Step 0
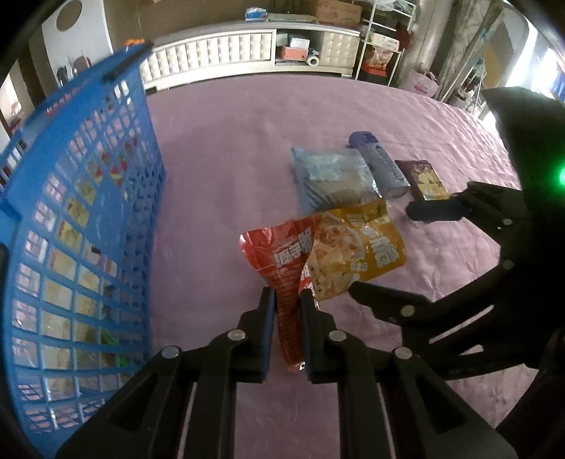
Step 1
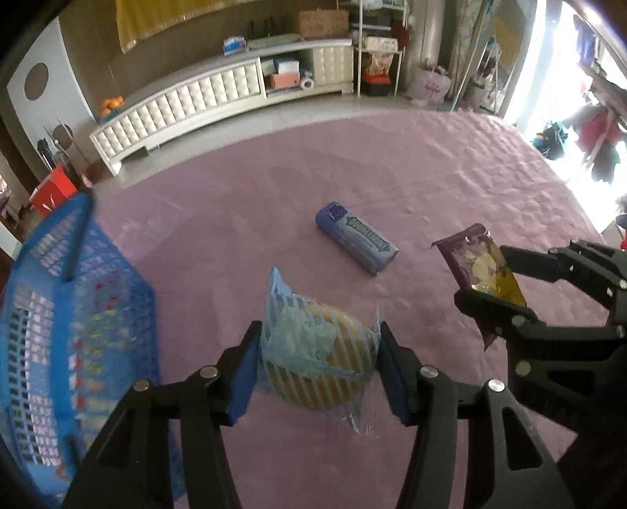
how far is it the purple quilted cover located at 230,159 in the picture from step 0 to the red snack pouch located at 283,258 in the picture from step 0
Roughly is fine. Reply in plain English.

The distance from the purple quilted cover located at 230,159 in the picture from step 0 to the red snack pouch located at 283,258 in the picture from step 0 is 12 centimeters.

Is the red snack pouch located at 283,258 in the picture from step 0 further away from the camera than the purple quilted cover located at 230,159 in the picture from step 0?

No.

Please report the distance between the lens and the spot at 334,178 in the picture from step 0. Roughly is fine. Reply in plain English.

The camera is separated from the spot at 334,178 in the picture from step 0 by 17 centimeters.

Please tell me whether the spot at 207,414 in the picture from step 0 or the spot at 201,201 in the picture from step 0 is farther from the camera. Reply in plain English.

Comparing the spot at 207,414 in the picture from step 0 with the spot at 201,201 in the picture from step 0, the object at greater depth is the spot at 201,201 in the picture from step 0.

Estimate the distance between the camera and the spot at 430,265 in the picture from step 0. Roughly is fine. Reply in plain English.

In camera coordinates, the spot at 430,265 in the picture from step 0 has a depth of 16 centimeters.

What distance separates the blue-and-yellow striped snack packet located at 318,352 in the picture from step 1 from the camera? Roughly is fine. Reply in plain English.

The camera sees the blue-and-yellow striped snack packet located at 318,352 in the picture from step 1 at a depth of 10 centimeters.

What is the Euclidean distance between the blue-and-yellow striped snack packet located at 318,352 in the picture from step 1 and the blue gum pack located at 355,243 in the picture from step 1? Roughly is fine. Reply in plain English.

In the real scene, the blue-and-yellow striped snack packet located at 318,352 in the picture from step 1 and the blue gum pack located at 355,243 in the picture from step 1 are separated by 12 centimeters, point to point.

